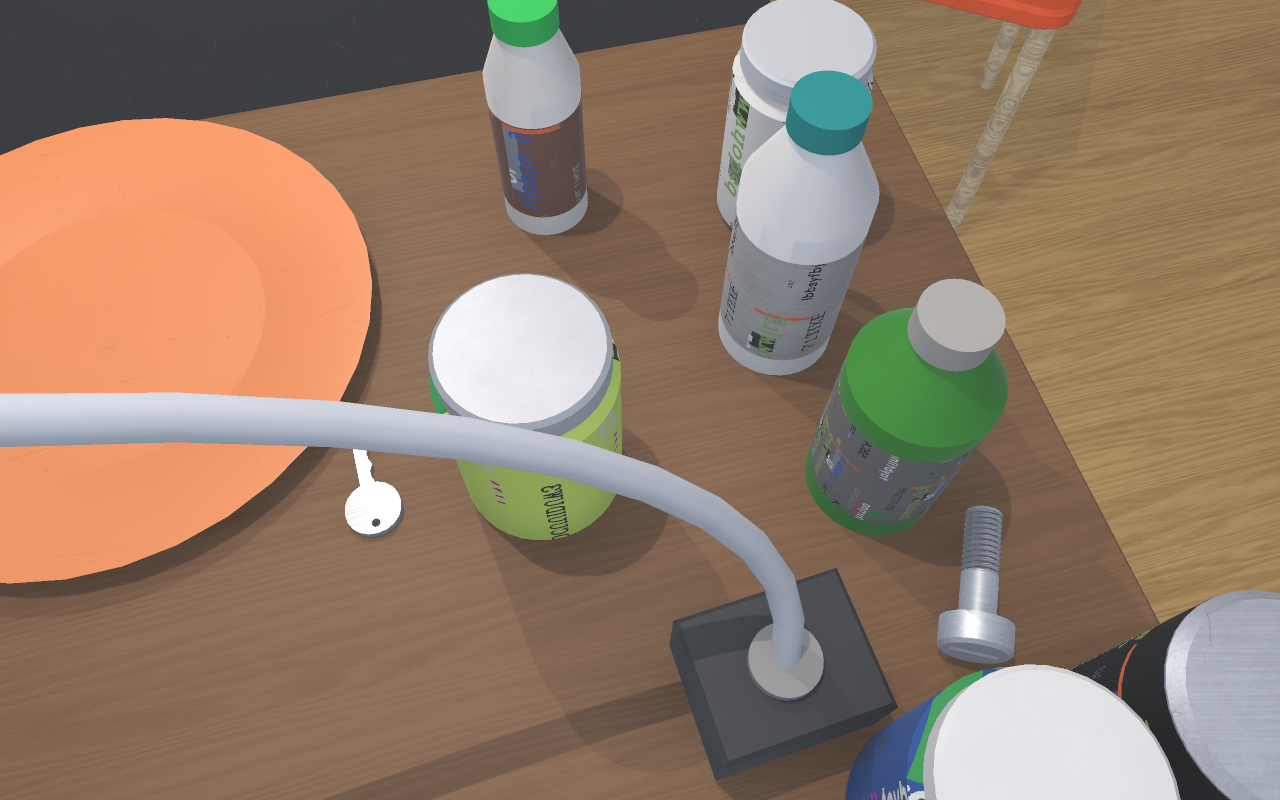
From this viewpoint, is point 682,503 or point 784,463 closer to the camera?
point 682,503

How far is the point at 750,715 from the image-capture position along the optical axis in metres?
0.344

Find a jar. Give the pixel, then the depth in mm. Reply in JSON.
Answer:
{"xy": [534, 383], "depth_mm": 330}

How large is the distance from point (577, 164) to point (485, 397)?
0.187 m

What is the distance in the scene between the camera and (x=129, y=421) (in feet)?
0.646

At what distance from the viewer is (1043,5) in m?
1.126

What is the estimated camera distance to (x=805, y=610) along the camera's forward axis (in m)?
0.362

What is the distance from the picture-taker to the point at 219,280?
482 mm

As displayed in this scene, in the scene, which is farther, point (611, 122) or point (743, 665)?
point (611, 122)

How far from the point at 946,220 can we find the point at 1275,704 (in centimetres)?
29.8

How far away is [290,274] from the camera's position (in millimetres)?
479

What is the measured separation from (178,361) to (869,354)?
334mm

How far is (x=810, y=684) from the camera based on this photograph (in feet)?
1.129

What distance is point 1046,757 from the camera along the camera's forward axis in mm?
269

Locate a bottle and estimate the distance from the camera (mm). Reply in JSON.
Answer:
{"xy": [909, 408], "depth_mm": 336}

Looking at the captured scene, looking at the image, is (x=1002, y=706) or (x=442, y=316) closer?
(x=1002, y=706)

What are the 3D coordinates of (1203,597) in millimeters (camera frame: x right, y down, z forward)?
(763, 267, 1254)

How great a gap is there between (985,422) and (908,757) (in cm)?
12.4

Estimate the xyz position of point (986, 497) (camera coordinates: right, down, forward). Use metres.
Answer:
(0.162, 0.046, 0.434)
